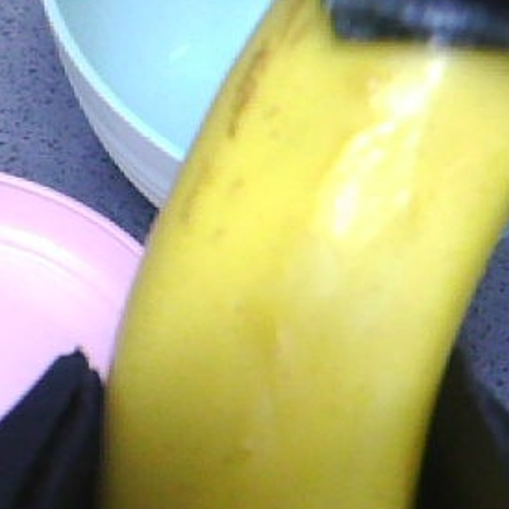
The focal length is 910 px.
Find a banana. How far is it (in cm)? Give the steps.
Pixel: (322, 237)
Edge pixels: (129, 305), (431, 399)
Size in pixels = sqrt((431 - 129)^2 + (399 - 305)^2) = 316 px
True size: about 3.7 cm
Distance from the camera = focal length * true size / size in pixels = 910 * 3.7 / 316 = 10.7 cm
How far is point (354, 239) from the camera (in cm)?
9.7
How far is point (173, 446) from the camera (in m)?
0.101
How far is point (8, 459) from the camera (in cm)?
9.1
